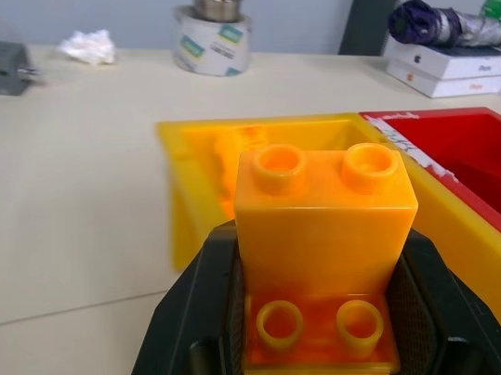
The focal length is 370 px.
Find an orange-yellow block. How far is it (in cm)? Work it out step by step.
Position in the image: (325, 215)
Endpoints: (236, 219), (413, 219)
Size in the image = 413 - 236 = 177 px
Real size ~ 3.4 cm
Depth = focal length * real size / size in the image = 370 * 3.4 / 177 = 7.1 cm
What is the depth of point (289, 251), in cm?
7.5
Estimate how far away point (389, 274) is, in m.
0.078
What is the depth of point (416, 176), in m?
0.177
